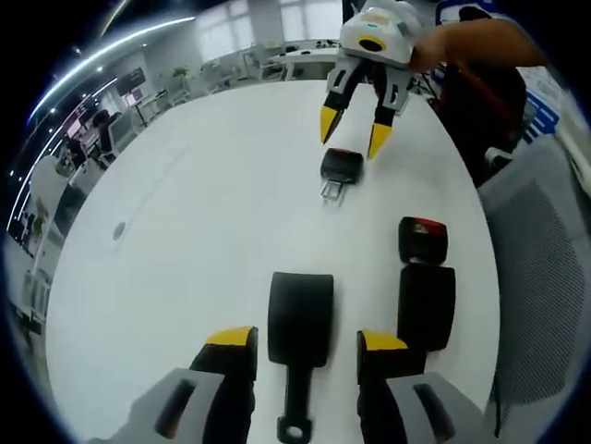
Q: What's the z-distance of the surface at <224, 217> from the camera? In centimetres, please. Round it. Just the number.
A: 22
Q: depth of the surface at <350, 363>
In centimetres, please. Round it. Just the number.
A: 13
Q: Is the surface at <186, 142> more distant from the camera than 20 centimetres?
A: yes
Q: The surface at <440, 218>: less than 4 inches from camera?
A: no
